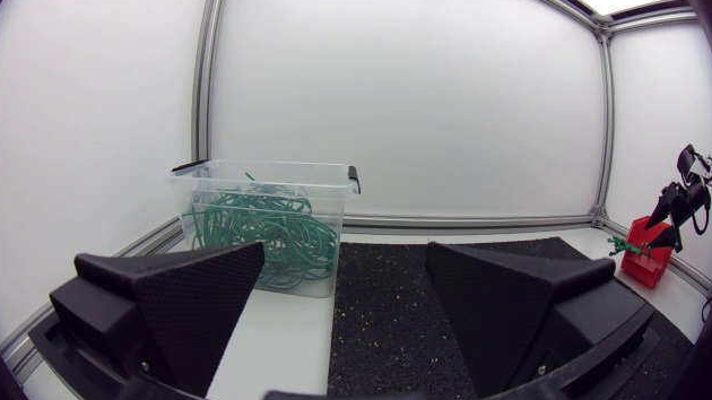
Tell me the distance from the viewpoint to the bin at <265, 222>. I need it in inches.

12 in

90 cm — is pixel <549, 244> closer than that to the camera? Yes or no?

yes

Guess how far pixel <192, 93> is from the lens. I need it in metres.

0.50 m

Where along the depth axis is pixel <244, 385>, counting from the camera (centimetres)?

19 cm

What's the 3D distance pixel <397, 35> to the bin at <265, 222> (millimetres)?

527 mm

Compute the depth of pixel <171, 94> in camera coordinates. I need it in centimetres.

42 cm

